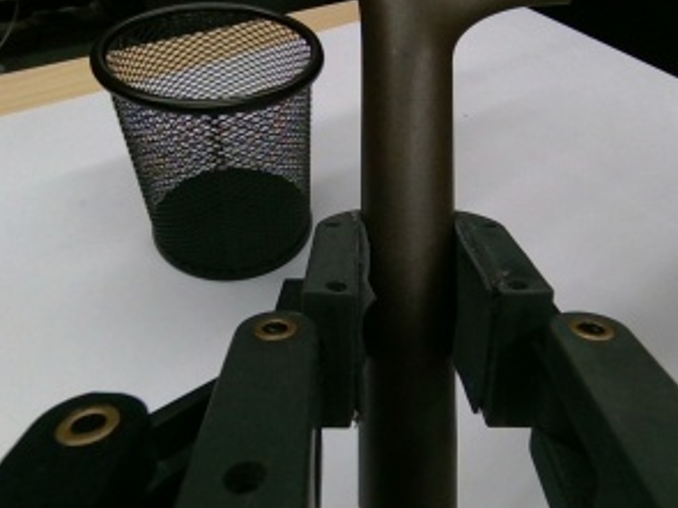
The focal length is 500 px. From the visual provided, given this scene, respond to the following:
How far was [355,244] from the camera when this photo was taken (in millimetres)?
87

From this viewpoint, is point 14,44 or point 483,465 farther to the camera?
point 14,44

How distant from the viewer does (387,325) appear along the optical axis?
90mm

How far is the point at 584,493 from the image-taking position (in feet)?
0.205

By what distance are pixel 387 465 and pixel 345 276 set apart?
0.034m

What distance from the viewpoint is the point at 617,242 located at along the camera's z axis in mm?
281

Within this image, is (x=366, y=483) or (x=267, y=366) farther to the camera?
(x=366, y=483)

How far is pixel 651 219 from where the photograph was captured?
297 millimetres

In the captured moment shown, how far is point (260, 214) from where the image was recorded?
227 millimetres

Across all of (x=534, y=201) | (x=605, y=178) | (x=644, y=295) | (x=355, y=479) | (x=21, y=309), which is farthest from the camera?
(x=605, y=178)

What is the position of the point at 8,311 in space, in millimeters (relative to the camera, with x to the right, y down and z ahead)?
(-148, 26, 233)

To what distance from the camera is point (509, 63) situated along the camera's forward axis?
0.431m

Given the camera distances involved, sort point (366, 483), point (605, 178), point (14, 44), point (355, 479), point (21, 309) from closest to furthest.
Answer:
point (366, 483) < point (355, 479) < point (21, 309) < point (605, 178) < point (14, 44)

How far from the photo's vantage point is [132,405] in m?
0.062

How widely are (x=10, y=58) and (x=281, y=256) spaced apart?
181.5cm

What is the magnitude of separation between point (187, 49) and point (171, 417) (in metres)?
0.213

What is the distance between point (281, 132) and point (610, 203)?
221 mm

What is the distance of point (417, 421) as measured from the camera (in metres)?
0.086

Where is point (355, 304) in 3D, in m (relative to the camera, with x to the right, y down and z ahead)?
(0.002, 0.007, 0.074)

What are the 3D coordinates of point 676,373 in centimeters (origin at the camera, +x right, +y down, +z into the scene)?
(15.9, 5.6, 22.3)

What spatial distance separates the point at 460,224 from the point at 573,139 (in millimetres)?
311

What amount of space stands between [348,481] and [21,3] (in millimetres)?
2043

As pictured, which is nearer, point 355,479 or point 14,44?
point 355,479
